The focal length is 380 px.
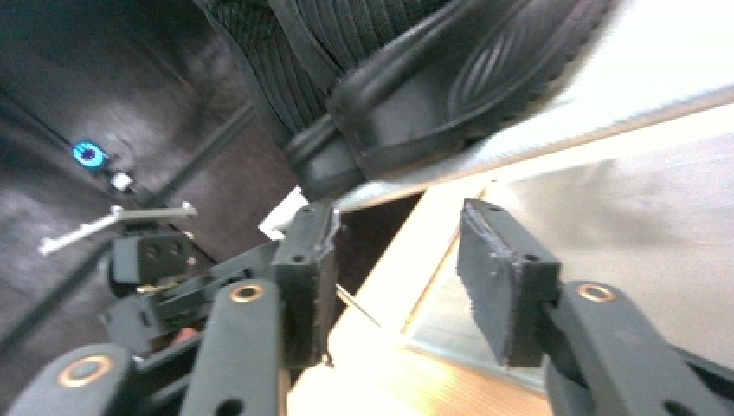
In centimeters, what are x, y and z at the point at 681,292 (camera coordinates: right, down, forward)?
(19.9, 5.2, 23.4)

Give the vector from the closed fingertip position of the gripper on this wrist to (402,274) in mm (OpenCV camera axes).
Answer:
(43, 84, 416)

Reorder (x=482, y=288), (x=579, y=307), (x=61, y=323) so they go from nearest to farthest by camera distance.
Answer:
1. (x=579, y=307)
2. (x=482, y=288)
3. (x=61, y=323)

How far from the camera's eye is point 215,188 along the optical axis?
1.216 metres

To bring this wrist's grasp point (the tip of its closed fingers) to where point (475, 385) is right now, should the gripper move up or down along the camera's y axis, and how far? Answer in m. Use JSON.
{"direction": "down", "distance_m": 0.136}

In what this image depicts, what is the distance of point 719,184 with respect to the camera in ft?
0.869

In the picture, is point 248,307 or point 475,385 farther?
point 475,385

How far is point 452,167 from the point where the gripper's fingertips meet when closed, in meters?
0.031

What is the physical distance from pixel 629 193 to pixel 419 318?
0.784ft

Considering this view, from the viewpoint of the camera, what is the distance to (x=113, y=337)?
0.219 m

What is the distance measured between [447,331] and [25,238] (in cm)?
113.1

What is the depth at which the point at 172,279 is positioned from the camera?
24.7cm

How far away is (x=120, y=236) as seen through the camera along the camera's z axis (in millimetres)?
237

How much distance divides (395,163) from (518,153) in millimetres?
43

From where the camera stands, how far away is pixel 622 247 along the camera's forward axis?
11.39 inches

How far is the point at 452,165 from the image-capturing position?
0.404 ft

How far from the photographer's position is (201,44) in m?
1.231

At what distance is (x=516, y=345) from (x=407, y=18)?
0.097 metres

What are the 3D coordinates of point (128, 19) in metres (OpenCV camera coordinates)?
(-0.705, -0.564, 1.111)

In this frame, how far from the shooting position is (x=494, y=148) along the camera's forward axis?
11.2 cm

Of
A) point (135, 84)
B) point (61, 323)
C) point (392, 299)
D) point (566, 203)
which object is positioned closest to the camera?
point (566, 203)

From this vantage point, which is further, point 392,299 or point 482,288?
point 392,299

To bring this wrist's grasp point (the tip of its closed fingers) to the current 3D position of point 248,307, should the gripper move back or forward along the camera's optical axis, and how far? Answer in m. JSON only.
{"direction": "back", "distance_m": 0.047}

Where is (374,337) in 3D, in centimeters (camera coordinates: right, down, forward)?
(1.2, 16.0, 46.9)

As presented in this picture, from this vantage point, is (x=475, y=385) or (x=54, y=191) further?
(x=54, y=191)

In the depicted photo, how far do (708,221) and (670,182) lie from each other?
53 mm

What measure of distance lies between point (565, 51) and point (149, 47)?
4.386ft
